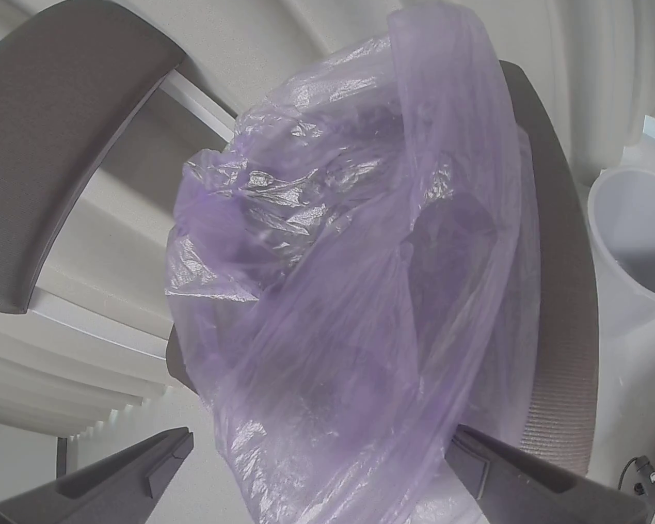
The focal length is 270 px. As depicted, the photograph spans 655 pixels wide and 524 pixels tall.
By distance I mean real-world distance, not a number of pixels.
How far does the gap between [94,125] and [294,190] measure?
0.24 metres

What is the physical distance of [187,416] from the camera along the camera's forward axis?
77.0 centimetres

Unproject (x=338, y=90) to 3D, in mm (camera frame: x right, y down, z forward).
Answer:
(13, -173, 247)

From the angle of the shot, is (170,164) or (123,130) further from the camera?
(170,164)

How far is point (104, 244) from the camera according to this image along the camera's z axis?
393mm

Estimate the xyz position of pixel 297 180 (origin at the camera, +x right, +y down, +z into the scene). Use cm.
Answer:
(-2.7, -7.6, 24.4)

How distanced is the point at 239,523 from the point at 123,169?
2.851 feet

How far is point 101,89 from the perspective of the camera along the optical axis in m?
0.21

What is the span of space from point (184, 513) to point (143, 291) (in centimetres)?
78.0

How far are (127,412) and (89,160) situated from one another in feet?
4.40

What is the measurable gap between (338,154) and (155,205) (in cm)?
31.0

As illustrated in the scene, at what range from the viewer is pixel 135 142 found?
0.33 meters

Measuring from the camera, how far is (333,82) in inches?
9.70

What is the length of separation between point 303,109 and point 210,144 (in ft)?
0.74

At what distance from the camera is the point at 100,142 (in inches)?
8.81

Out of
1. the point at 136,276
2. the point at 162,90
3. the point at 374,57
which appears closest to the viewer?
the point at 374,57

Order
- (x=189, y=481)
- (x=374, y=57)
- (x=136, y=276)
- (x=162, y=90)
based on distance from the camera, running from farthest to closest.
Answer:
(x=189, y=481), (x=136, y=276), (x=162, y=90), (x=374, y=57)

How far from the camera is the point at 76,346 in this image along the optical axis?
1.707 ft

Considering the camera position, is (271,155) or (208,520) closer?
(271,155)

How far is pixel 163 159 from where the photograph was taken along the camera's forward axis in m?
0.37

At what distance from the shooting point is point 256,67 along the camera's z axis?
322mm

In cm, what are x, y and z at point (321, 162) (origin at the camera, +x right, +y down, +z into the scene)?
(-0.5, -9.4, 24.7)
